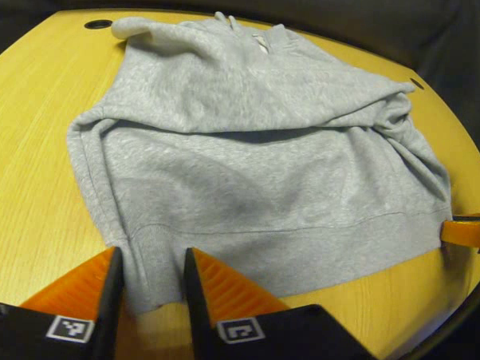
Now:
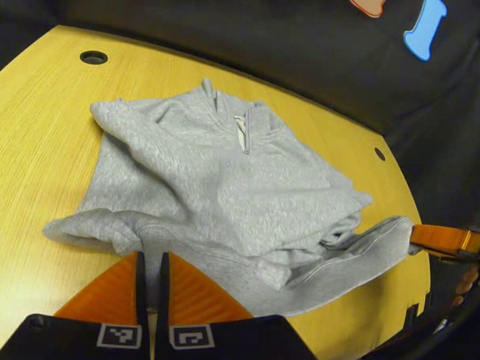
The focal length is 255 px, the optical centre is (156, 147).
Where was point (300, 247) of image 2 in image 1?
[358, 123]
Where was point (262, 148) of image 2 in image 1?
[286, 53]
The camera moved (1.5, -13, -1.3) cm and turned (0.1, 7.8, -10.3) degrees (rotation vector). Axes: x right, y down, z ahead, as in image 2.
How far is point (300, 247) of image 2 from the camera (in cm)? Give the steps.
Match in image 1: (358, 123)
Lens distortion: too large to triangulate
Estimated depth: about 25.1 cm
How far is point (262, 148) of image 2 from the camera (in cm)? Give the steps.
Match in image 1: (286, 53)
Lens distortion: too large to triangulate
Estimated depth: about 36.8 cm
